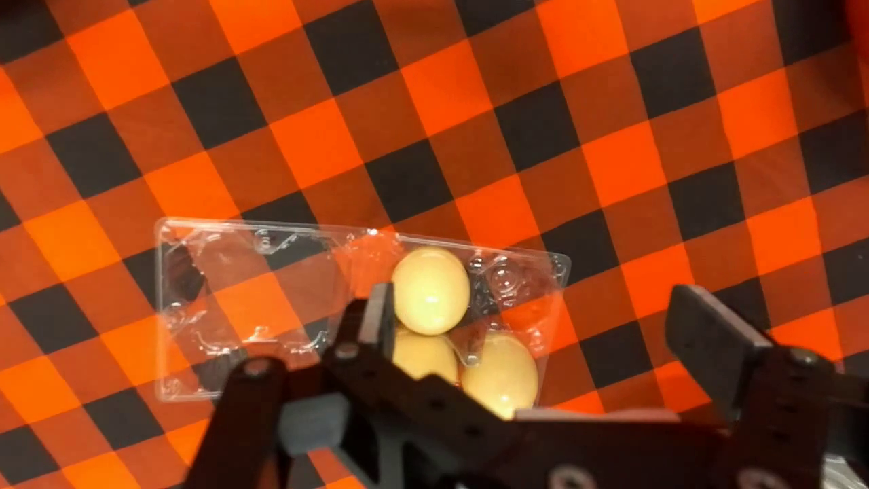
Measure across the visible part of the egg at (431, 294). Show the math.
Real span ≈ 4.8 cm
Edge pixels: (427, 246), (436, 334)
Apparent span = √((436 − 427)² + (334 − 246)²) = 88 px
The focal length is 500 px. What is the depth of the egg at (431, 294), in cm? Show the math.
Depth = focal length × real span / apparent span = 500 × 4.8 / 88 = 27.3 cm
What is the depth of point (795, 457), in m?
0.078
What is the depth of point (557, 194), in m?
0.299
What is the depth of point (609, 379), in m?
0.334
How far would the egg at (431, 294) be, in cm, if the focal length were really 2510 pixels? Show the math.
Depth = focal length × real span / apparent span = 2510 × 4.8 / 88 = 136.9 cm
